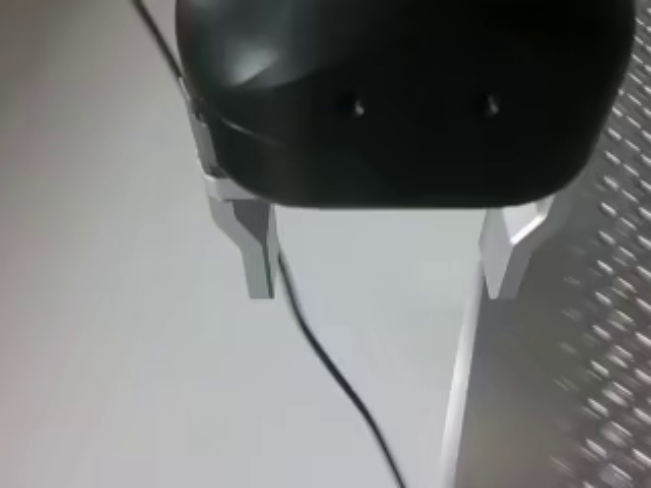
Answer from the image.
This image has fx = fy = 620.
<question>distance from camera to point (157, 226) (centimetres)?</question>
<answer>42.7 centimeters.</answer>
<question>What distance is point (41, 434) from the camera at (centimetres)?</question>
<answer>35.3 centimeters.</answer>
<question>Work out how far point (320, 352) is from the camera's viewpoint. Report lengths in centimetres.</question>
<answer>34.2 centimeters.</answer>
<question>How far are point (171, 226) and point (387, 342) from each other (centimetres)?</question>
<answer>17.7 centimeters.</answer>
